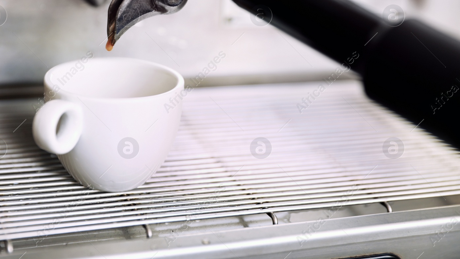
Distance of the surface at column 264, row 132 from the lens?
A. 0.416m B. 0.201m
A
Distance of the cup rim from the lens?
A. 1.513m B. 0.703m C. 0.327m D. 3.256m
C
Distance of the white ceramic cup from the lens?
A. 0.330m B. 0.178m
A
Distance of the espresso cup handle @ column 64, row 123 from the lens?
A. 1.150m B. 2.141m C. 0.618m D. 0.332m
D
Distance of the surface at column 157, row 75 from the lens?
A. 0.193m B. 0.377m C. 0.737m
B
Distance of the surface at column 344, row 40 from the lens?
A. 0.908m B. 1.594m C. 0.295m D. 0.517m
C
